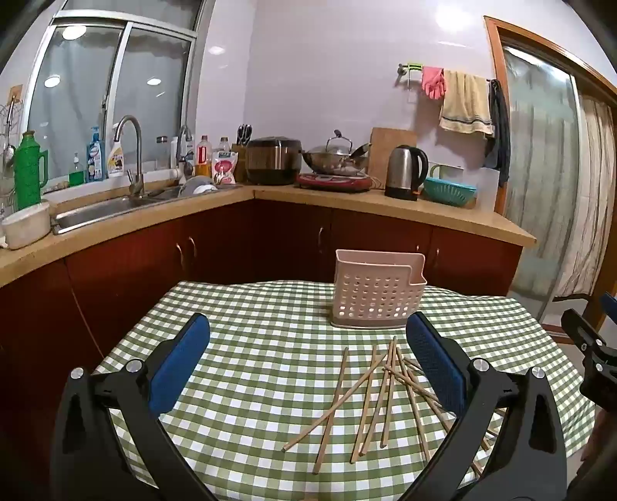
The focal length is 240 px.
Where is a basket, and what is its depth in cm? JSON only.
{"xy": [378, 288], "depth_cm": 42.5}
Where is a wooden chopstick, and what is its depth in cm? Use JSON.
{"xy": [346, 352], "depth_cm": 39.1}
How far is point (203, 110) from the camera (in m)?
1.20
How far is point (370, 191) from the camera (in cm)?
107.8
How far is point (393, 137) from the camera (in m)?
1.14
